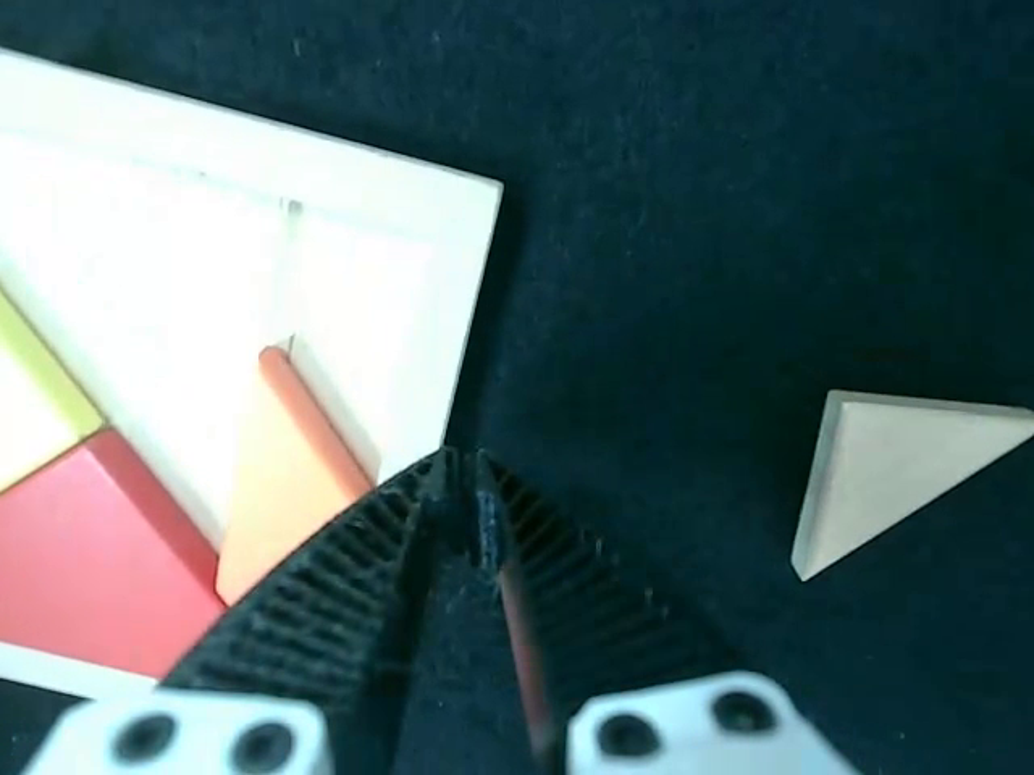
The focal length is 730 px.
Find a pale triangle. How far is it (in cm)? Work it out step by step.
Location: (897, 469)
Endpoints: (850, 393), (922, 506)
Span in the image = √((922 - 850)² + (506 - 393)²) = 134 px
Actual span ≈ 2.4 cm
Depth = focal length · actual span / span in the image = 730 · 2.4 / 134 = 13.1 cm
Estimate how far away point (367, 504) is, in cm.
11.4
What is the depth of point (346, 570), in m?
0.100
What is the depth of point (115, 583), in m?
0.141
